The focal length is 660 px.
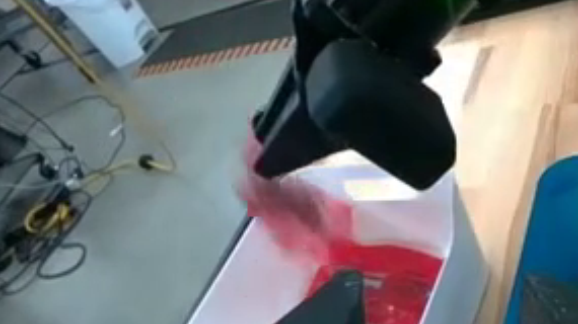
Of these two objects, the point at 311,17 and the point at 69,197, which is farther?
the point at 69,197

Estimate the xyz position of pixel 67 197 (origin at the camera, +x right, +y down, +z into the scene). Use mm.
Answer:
(-993, 166, 3166)

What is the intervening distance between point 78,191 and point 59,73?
5.956 feet

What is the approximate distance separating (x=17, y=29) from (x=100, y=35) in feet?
4.176

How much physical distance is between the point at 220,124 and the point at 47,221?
0.898m

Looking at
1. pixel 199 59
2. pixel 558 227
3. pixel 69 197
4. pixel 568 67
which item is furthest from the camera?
pixel 199 59

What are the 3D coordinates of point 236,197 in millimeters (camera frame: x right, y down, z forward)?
(-178, 128, 2394)

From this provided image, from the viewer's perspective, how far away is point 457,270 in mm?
357

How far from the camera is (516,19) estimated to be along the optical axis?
595 mm

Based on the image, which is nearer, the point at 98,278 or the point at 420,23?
the point at 420,23

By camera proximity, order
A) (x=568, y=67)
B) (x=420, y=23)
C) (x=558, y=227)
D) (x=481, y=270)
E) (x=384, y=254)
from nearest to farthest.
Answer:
(x=420, y=23)
(x=558, y=227)
(x=481, y=270)
(x=384, y=254)
(x=568, y=67)

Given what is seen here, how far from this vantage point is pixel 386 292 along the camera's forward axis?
0.405 m

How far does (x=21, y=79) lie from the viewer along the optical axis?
4.933 meters

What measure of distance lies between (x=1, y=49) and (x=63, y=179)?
2.488 metres

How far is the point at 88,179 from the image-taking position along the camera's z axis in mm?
3235

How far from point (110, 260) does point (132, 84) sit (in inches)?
62.31

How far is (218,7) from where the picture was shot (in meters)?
4.108

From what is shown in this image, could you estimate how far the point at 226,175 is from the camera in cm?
255.9

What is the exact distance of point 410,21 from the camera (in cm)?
28.3

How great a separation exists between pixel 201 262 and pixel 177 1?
2890 mm

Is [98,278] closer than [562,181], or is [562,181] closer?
[562,181]

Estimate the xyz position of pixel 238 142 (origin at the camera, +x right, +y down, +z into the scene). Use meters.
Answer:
(-0.192, -0.075, 2.692)

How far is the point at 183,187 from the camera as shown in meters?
2.663
